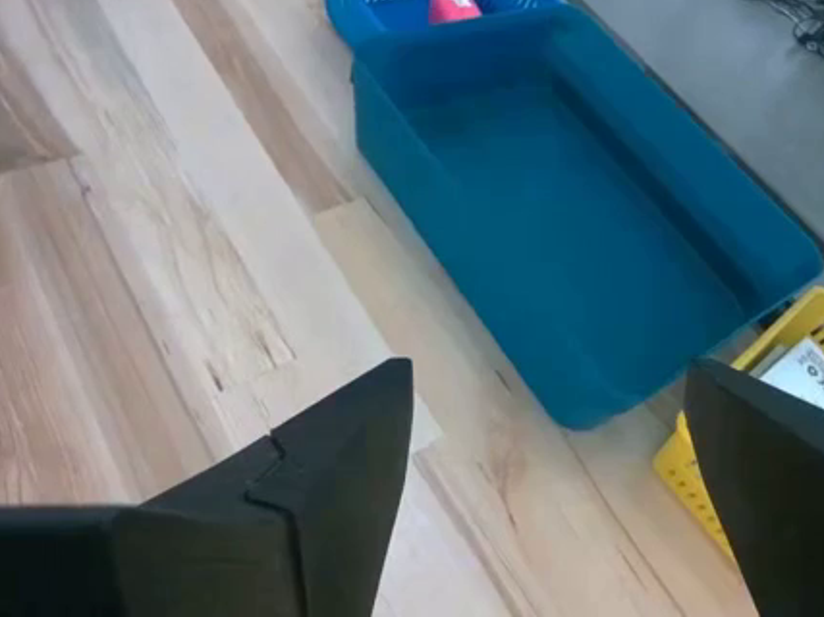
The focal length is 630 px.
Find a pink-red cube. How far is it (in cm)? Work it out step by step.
Pixel: (454, 4)
Edges: (429, 6), (477, 6)
Size in pixels = 477 - 429 = 48 px
Actual size: about 3.5 cm
Distance = focal length * actual size / size in pixels = 630 * 3.5 / 48 = 45.9 cm
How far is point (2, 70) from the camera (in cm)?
35.7
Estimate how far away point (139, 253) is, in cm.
31.8
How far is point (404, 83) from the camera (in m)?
0.41
